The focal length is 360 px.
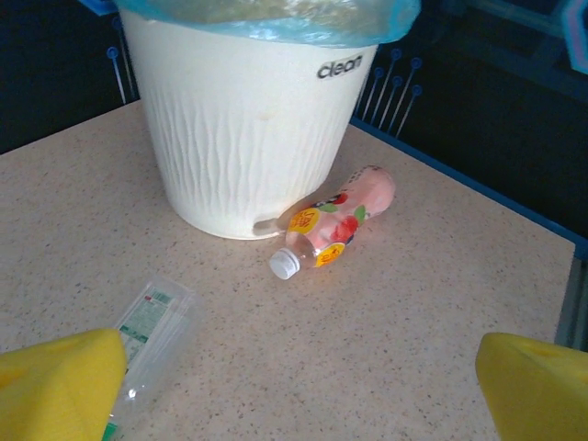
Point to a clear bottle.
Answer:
[152,321]

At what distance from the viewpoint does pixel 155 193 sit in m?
0.479

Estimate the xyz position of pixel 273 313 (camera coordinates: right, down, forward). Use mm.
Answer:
(-22, 102, 388)

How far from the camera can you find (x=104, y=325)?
0.353 m

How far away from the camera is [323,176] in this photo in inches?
17.24

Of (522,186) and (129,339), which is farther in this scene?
(522,186)

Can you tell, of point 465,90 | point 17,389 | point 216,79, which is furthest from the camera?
point 465,90

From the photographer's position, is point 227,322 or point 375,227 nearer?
point 227,322

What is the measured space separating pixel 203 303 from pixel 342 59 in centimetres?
27.6

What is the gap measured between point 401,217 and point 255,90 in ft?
1.029

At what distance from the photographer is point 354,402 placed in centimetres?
33.9

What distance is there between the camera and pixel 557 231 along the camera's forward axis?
1.819 ft

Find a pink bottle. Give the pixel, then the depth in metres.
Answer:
[342,216], 0.412 metres

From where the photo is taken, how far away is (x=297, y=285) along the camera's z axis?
0.416m

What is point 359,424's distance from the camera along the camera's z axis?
327mm

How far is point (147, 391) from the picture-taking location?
1.047 feet

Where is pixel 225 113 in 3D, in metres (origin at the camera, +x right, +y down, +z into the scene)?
(-0.058, -0.090, 0.301)

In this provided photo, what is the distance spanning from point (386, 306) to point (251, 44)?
310 mm

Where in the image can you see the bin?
(248, 128)

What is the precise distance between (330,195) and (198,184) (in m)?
0.213
